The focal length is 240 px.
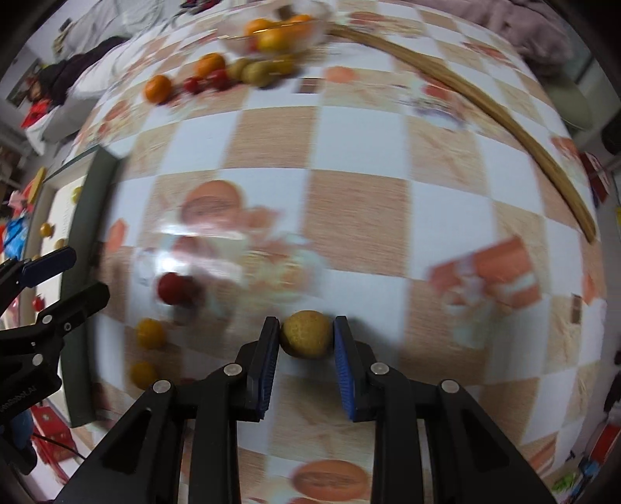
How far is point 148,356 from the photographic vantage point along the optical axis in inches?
5.50

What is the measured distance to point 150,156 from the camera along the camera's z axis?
17.4cm

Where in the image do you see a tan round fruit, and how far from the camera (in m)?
[306,338], 0.104 m

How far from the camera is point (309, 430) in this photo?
11.8 centimetres

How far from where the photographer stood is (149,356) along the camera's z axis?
14.0 centimetres

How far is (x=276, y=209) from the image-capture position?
14.4 cm

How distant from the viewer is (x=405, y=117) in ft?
0.479

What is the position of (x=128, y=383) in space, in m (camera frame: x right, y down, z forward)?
(-0.145, 0.097, 0.138)

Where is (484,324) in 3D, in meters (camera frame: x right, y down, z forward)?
(0.112, 0.037, 0.114)

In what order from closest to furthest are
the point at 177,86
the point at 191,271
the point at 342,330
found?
the point at 342,330, the point at 191,271, the point at 177,86

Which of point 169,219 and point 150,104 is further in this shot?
point 150,104

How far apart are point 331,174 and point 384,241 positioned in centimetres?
5.4

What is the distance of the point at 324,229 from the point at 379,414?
0.104 m

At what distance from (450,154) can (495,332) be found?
127 mm

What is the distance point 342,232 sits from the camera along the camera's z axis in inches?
5.37

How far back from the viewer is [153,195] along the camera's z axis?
16.3 centimetres

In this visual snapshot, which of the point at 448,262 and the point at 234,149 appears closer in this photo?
the point at 448,262

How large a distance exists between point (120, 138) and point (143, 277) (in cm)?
19.4
